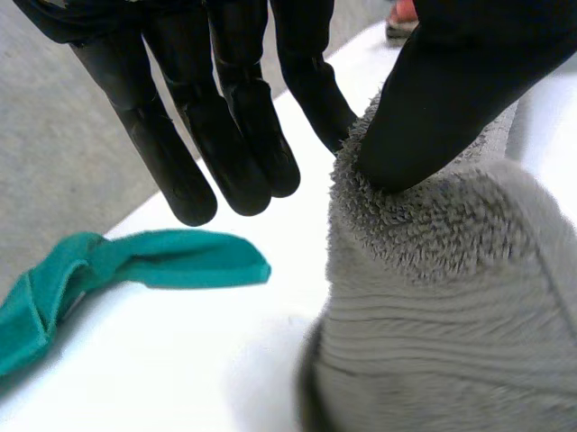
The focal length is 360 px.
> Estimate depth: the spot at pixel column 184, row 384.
approx. 0.312 m
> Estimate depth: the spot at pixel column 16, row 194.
approx. 0.593 m
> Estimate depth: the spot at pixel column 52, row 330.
approx. 0.414 m
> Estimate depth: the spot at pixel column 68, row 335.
approx. 0.449 m
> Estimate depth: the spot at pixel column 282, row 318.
approx. 0.322 m
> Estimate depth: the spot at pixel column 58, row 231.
approx. 0.643 m
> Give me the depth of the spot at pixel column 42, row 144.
approx. 0.599 m
